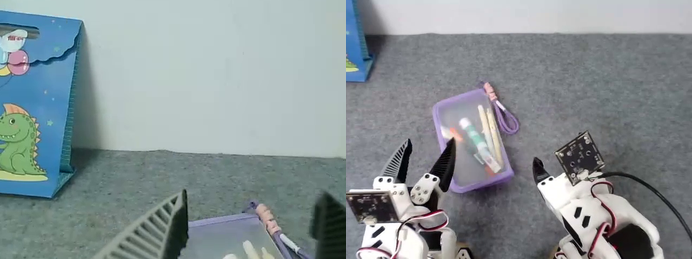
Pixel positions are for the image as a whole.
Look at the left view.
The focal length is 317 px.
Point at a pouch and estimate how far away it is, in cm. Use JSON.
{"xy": [228, 249], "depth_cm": 38.2}
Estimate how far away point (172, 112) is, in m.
0.54
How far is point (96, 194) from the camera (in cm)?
46.2
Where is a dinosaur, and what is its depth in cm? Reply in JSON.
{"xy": [17, 140], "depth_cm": 44.6}
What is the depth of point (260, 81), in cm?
51.1
